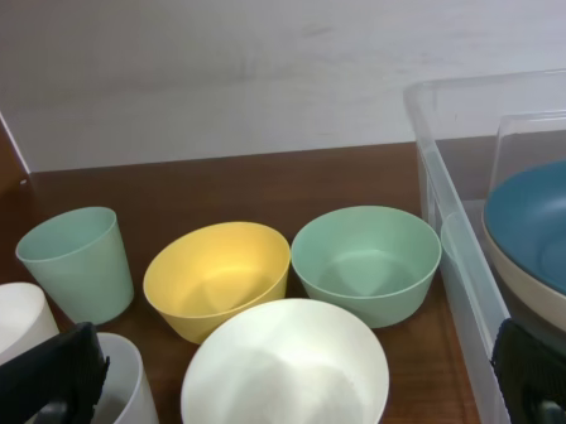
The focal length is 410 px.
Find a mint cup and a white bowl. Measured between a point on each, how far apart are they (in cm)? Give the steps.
Mint cup: pixel (365, 249), depth ≈ 38.9 cm
White bowl: pixel (289, 367), depth ≈ 28.4 cm
Offset across the image ≈ 9.7 cm
Depth offset = 38.9 − 28.4 = 10.5 cm
Straight-line distance = √(offset across the image² + depth offset²) = √(9.7² + 10.5²) = 14.3 cm
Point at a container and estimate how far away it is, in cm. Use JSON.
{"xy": [216, 273], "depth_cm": 38.8}
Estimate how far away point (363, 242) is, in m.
0.389
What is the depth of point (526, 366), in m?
0.083
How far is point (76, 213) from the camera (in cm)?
36.1
